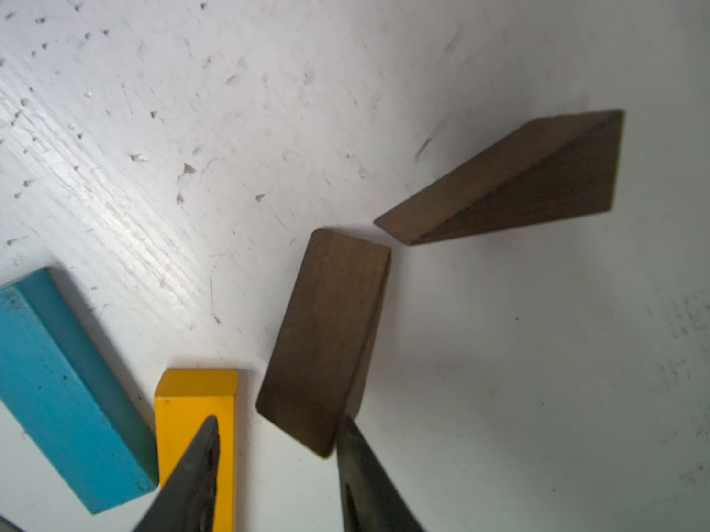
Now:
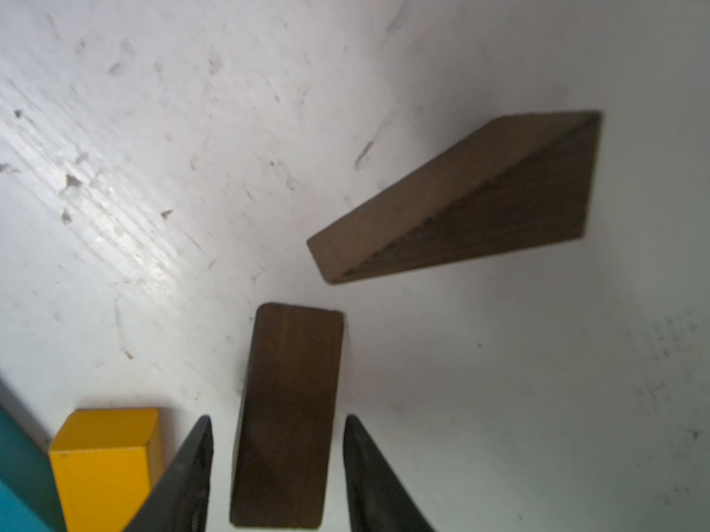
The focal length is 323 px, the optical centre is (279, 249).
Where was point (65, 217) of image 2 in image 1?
[179, 198]
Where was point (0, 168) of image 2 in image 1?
[133, 158]
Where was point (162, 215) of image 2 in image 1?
[257, 198]
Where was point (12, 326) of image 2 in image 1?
[125, 292]
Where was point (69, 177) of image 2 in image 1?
[186, 165]
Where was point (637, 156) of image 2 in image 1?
[651, 152]
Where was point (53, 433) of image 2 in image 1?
[149, 388]
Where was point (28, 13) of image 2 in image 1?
[171, 37]
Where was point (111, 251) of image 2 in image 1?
[212, 227]
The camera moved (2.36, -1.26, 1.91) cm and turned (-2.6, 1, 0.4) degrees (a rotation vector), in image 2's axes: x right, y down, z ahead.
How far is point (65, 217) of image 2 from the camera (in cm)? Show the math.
Match in image 1: (179, 198)
Lens distortion: small
Corrected for the turn = (179, 198) rotated by (2.6, -1, -0.4) degrees = (172, 183)
Parallax in x = 172 - 65 = 107 px
Pixels from centre = 172 - 279 = -107 px
Depth = (focal length × move right - pixels from centre × move ahead) / parallax = (323 × 2.36 - (-107) × 1.91) / 107 = (762.28 - (-204.37)) / 107 = 966.65 / 107 = 9.0 cm
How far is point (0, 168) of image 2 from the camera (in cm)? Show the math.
Match in image 1: (133, 158)
Lens distortion: small
Corrected for the turn = (133, 158) rotated by (2.6, -1, -0.4) degrees = (123, 142)
Parallax in x = 123 - 0 = 123 px
Pixels from centre = 123 - 279 = -156 px
Depth = (focal length × move right - pixels from centre × move ahead) / parallax = (323 × 2.36 - (-156) × 1.91) / 123 = (762.28 - (-297.96)) / 123 = 1060.24 / 123 = 8.6 cm
